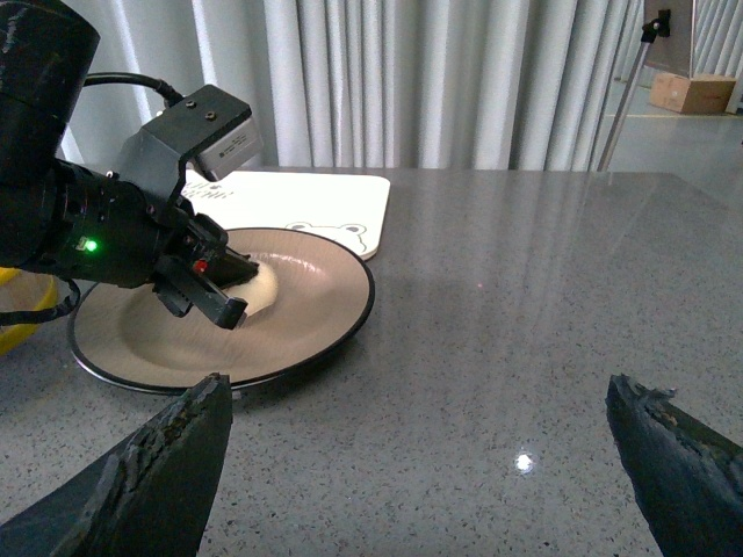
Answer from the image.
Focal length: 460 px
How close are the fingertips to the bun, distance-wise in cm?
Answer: About 26.5 cm.
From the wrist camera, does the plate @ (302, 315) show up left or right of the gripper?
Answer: Left.
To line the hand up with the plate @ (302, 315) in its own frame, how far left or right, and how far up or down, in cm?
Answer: 6.5 cm left and 14.0 cm down.
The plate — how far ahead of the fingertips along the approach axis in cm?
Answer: About 23.7 cm.
